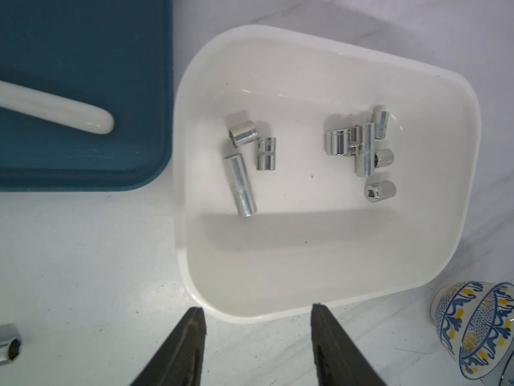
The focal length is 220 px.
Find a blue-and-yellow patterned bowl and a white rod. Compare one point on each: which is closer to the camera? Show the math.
Blue-and-yellow patterned bowl: pixel (479, 322), depth ~ 29.9 cm
White rod: pixel (21, 100), depth ~ 12.5 cm
Comparison: 12.5 < 29.9
Closer to the camera: white rod
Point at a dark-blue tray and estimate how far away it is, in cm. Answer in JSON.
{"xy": [61, 143], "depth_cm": 14.5}
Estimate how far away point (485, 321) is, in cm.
29.8
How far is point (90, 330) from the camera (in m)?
0.17
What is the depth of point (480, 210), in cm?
31.1
